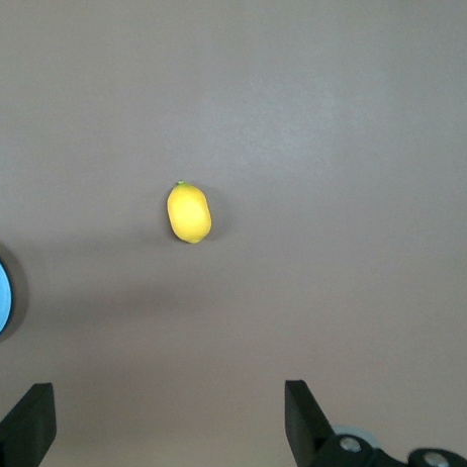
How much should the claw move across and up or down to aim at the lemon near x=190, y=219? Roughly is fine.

Right 1 centimetre and up 5 centimetres

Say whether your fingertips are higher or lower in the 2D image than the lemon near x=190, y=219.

Lower

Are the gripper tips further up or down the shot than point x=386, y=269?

Down

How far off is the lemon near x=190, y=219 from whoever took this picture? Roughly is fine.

About 56 centimetres

